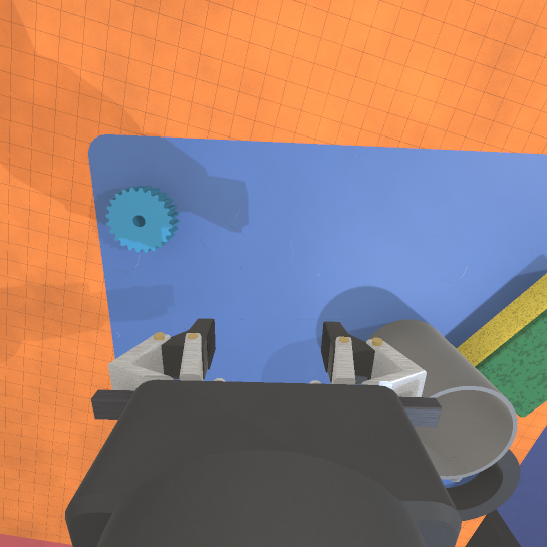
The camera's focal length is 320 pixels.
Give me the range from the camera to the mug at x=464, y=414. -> The camera is 26.0 cm from the mug at x=464, y=414.
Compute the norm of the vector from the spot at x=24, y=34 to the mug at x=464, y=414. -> 42.2 cm
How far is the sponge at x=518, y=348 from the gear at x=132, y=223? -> About 31.6 cm, straight-line.
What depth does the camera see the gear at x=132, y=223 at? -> About 23.5 cm from the camera.
